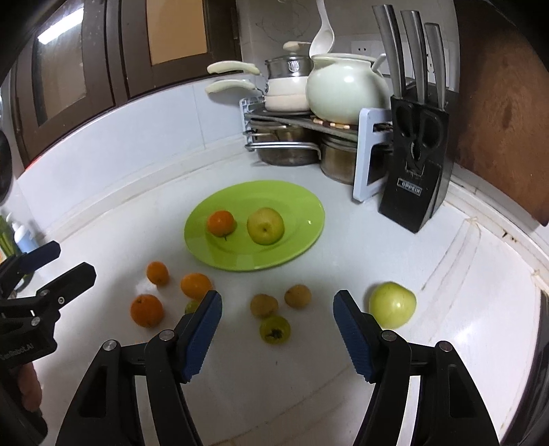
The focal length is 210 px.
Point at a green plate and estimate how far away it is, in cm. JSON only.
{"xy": [302, 209], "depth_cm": 34.2}
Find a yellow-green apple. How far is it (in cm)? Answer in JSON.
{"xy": [265, 225], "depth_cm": 27.2}
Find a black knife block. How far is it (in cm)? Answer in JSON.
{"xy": [417, 165], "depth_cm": 24.3}
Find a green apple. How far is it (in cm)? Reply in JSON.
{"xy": [392, 304], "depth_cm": 16.8}
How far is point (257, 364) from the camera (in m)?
0.178
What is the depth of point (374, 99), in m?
0.259
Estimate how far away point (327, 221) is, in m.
0.332
